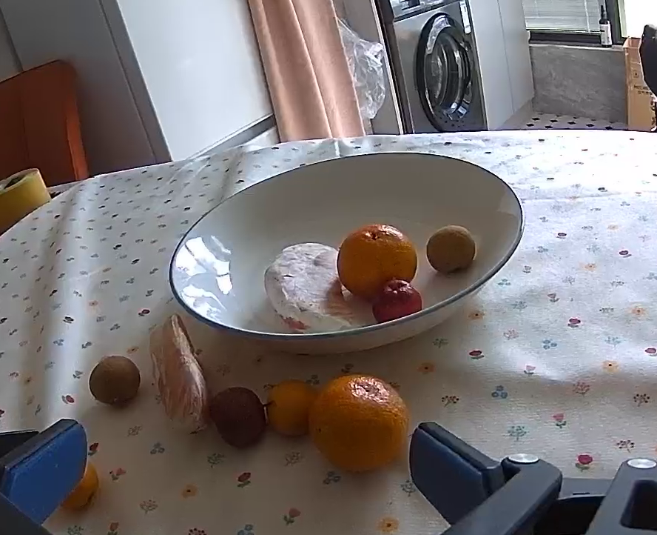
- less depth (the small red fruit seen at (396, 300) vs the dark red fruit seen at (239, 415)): dark red fruit
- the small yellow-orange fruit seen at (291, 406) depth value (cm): 23
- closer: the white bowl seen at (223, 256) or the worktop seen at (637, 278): worktop
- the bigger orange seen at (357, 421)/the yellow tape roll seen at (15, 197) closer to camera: bigger orange
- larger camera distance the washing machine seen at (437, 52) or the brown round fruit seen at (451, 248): washing machine
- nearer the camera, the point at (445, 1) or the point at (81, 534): point at (81, 534)
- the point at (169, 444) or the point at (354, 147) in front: point at (169, 444)
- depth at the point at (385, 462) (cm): 20
